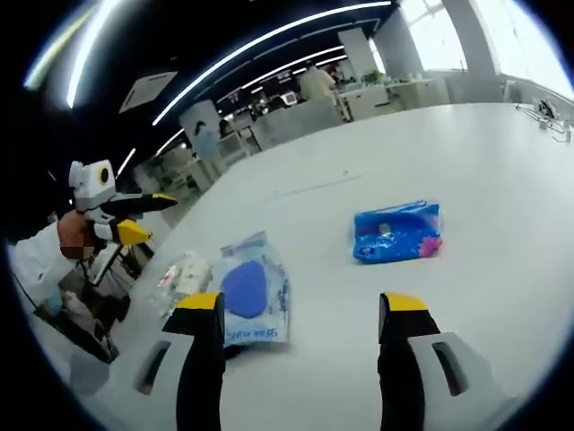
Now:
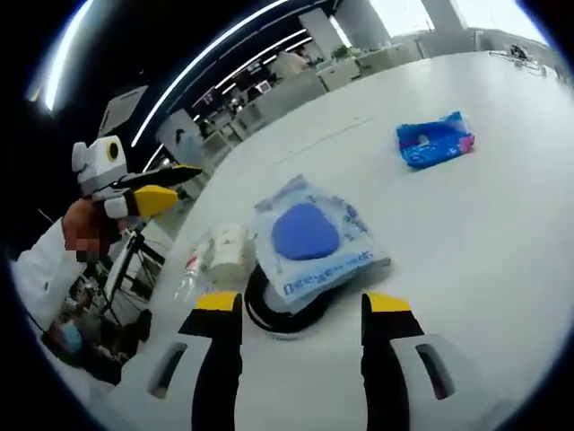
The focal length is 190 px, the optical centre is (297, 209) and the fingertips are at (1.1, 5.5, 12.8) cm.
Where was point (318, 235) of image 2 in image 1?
[252, 298]
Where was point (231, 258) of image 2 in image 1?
[191, 290]
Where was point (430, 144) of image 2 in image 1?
[390, 237]
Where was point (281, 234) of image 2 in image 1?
[228, 286]
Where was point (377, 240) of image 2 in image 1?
[292, 320]
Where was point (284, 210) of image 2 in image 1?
[240, 262]
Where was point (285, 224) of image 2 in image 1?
[235, 277]
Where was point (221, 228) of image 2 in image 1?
[189, 262]
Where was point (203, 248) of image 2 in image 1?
[173, 273]
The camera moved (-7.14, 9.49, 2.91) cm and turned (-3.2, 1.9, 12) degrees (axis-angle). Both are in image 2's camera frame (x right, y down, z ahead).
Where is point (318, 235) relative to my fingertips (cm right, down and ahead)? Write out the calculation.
In image 1: (252, 298)
Lens distortion: too large to triangulate
Depth by eye ≈ 21.6 cm
Right of the camera = (x − centre x) × depth ÷ focal length = (318 − 297) × 21.6 ÷ 190 = 2.4 cm
Down from the camera = (y − centre y) × depth ÷ focal length = (235 − 209) × 21.6 ÷ 190 = 3.0 cm
From the fingertips = (right, down, depth) − fingertips = (2.4, 3.0, 21.6) − (1.1, 5.5, 12.8) = (1.3, -2.5, 8.8) cm
Between the fingers? no
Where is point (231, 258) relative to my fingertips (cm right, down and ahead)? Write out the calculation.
In image 1: (191, 290)
Lens distortion: too large to triangulate
Depth by eye ≈ 24.0 cm
Right of the camera ≈ -8.9 cm
Down from the camera ≈ 6.6 cm
From the fingertips = (right, down, depth) − fingertips = (-8.9, 6.6, 24.0) − (1.1, 5.5, 12.8) = (-10.0, 1.1, 11.2) cm
Between the fingers? no
